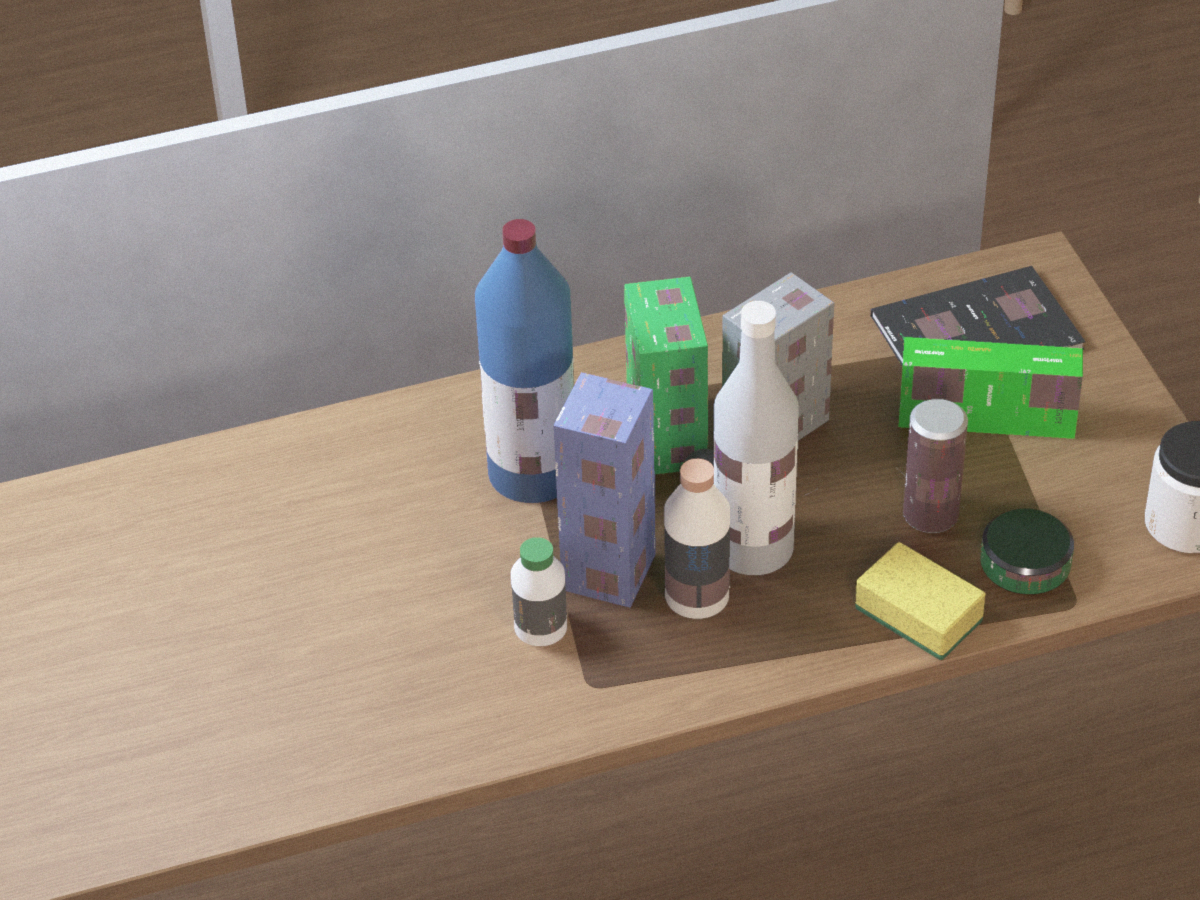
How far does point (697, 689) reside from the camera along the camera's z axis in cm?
257.3

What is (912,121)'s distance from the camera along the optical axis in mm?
3116

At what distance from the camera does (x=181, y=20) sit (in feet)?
15.058

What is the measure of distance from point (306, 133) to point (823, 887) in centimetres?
112.6

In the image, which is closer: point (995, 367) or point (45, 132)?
point (995, 367)

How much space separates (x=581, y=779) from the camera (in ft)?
11.442

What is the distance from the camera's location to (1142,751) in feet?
11.473

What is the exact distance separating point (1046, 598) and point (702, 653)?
12.87 inches

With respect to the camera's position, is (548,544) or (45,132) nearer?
(548,544)

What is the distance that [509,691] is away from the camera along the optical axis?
2577mm

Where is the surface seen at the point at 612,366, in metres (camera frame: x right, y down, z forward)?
(0.013, -0.085, 2.872)

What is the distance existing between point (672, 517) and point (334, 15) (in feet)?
7.308

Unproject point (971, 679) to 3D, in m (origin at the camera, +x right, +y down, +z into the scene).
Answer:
(0.469, 0.290, 3.584)

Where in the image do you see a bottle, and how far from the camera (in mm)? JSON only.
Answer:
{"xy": [539, 594], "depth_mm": 2563}

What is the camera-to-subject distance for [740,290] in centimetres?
321.3

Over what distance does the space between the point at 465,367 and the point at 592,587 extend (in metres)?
0.583

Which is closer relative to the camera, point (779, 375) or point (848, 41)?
point (779, 375)

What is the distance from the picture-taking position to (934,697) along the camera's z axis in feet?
11.696
